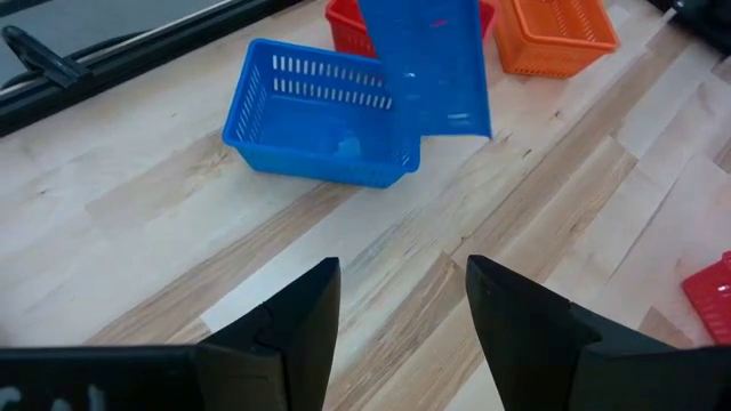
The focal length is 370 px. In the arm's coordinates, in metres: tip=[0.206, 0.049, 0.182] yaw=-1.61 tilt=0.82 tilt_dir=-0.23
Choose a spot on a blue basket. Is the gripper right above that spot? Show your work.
Blue basket: at (313, 127)
Where the gripper would land: (330, 345)
Offset right in the picture ~ -0.027 m
Offset up in the picture ~ 0.196 m
Picture right, in the arm's axes = (cos(yaw), sin(yaw)) = (cos(-1.61), sin(-1.61)) = (-0.039, -0.999)
Picture up, in the arm's axes = (-sin(yaw), cos(yaw)) = (0.999, -0.039)
Move = offset right * picture right + offset up * picture up = -0.027 * (-0.039, -0.999) + 0.196 * (0.999, -0.039) = (0.197, 0.019) m
Target = tip + move = (0.206, 0.049) + (0.197, 0.019) = (0.403, 0.068) m
Distance to move = sqrt(0.197**2 + 0.019**2) = 0.198 m
Lined up (within 0.02 m)? 0.198 >= 0.02, so no
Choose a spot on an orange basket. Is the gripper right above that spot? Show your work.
Orange basket: at (539, 51)
Where the gripper would land: (330, 345)
Offset right in the picture ~ 0.213 m
Offset up in the picture ~ 0.309 m
Picture right, in the arm's axes = (cos(yaw), sin(yaw)) = (cos(-1.61), sin(-1.61)) = (-0.039, -0.999)
Picture up, in the arm's axes = (-sin(yaw), cos(yaw)) = (0.999, -0.039)
Move = offset right * picture right + offset up * picture up = 0.213 * (-0.039, -0.999) + 0.309 * (0.999, -0.039) = (0.300, -0.225) m
Target = tip + move = (0.206, 0.049) + (0.300, -0.225) = (0.506, -0.176) m
Distance to move = sqrt(0.300**2 + (-0.225)**2) = 0.375 m
Lined up (within 0.02 m)? 0.375 >= 0.02, so no
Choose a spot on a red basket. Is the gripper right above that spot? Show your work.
Red basket: at (351, 39)
Where the gripper would land: (330, 345)
Offset right in the picture ~ 0.002 m
Offset up in the picture ~ 0.283 m
Picture right, in the arm's axes = (cos(yaw), sin(yaw)) = (cos(-1.61), sin(-1.61)) = (-0.039, -0.999)
Picture up, in the arm's axes = (-sin(yaw), cos(yaw)) = (0.999, -0.039)
Move = offset right * picture right + offset up * picture up = 0.002 * (-0.039, -0.999) + 0.283 * (0.999, -0.039) = (0.283, -0.013) m
Target = tip + move = (0.206, 0.049) + (0.283, -0.013) = (0.489, 0.036) m
Distance to move = sqrt(0.283**2 + (-0.013)**2) = 0.283 m
Lined up (within 0.02 m)? 0.283 >= 0.02, so no
